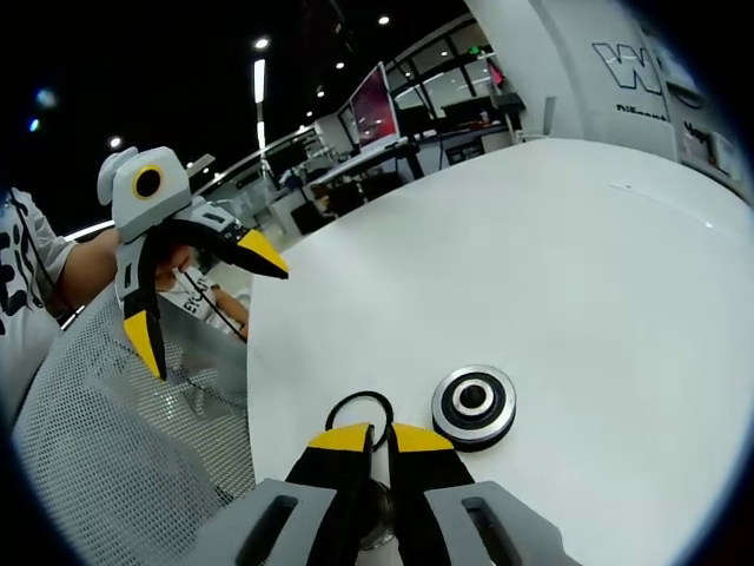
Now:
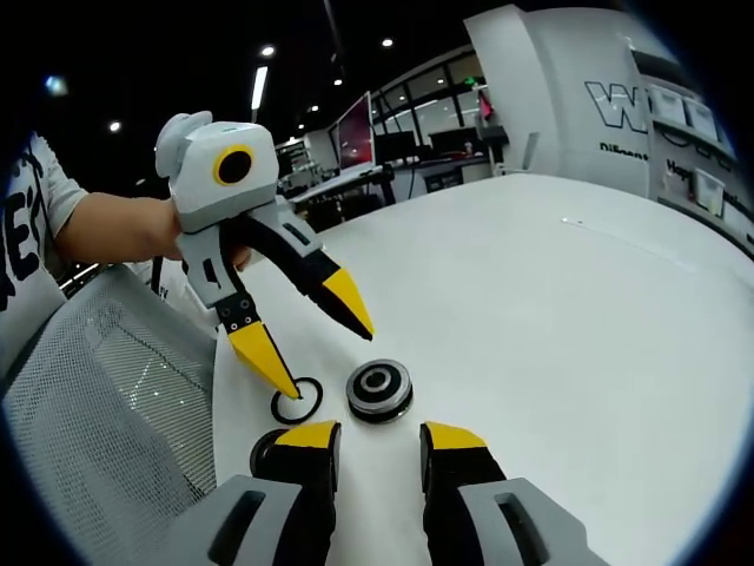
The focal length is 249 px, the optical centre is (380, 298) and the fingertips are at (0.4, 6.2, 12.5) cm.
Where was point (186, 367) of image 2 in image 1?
[214, 379]
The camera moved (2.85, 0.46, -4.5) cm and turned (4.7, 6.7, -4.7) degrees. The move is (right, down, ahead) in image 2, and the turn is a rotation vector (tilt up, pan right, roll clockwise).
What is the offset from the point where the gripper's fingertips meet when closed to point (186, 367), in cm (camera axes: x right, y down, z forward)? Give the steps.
In image 1: (214, 379)
Lens distortion: too large to triangulate
Estimated depth ≈ 20.6 cm
Right of the camera ≈ -21.3 cm
Down from the camera ≈ 7.6 cm
From the fingertips = (right, down, depth) - fingertips = (-21.3, 7.6, 20.6) - (0.4, 6.2, 12.5) = (-21.7, 1.4, 8.1) cm
Between the fingers? no
